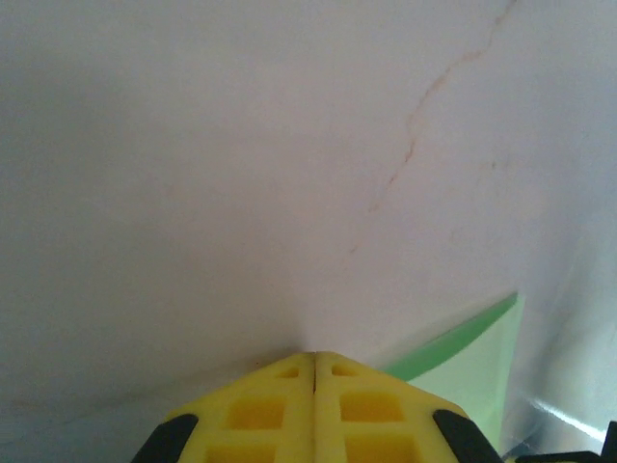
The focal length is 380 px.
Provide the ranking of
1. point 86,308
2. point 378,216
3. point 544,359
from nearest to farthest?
point 86,308, point 378,216, point 544,359

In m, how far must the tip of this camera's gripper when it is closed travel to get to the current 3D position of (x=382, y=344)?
0.03

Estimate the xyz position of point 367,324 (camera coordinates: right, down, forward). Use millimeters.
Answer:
(17, 27, 109)

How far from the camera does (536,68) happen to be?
0.13 meters

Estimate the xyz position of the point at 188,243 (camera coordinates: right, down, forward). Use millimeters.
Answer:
(-23, 2, 73)

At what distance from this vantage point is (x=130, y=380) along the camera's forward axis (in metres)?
0.07

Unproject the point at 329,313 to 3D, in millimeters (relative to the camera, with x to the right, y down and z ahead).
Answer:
(5, 21, 99)

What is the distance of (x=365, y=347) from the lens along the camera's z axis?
0.11 m

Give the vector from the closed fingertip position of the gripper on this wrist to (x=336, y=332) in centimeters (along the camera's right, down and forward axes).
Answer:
(0.6, -0.8, 0.9)

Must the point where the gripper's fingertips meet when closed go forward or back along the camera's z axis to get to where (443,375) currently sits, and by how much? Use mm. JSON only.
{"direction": "forward", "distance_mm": 47}

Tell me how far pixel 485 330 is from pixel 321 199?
0.344 ft

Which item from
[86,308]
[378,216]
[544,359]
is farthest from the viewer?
[544,359]

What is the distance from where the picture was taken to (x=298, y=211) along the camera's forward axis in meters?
0.09

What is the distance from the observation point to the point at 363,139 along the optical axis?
93mm

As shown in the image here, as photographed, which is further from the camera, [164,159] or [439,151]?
[439,151]

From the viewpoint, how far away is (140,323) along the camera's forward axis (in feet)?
0.23

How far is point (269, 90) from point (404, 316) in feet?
0.26

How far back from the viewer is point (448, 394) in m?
0.15

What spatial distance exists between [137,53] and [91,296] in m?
0.04

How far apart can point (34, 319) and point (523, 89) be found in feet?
0.49

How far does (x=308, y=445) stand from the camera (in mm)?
56

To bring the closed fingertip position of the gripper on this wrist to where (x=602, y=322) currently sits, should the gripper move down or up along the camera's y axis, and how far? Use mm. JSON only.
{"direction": "down", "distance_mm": 26}

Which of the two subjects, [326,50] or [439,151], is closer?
[326,50]

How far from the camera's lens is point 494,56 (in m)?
0.12

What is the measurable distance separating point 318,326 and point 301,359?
0.01m

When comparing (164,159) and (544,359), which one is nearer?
(164,159)
